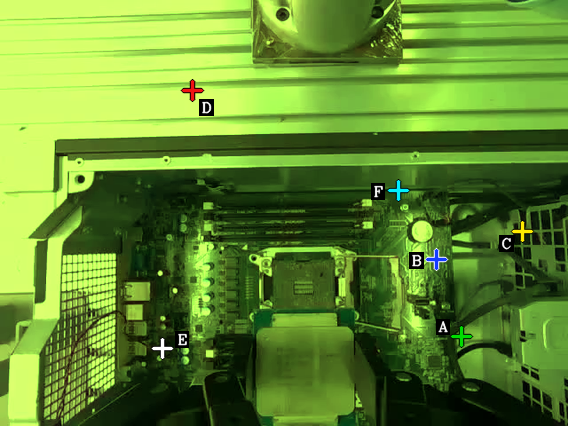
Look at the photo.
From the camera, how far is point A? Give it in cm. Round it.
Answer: Around 34 centimetres
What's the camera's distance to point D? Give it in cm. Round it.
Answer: Around 38 centimetres
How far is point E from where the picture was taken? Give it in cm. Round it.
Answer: Around 33 centimetres
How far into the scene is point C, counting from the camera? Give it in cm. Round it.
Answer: Around 33 centimetres
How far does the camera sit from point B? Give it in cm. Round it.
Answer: Around 34 centimetres
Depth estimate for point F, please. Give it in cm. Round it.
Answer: Around 34 centimetres
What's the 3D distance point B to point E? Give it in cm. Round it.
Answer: Around 27 centimetres
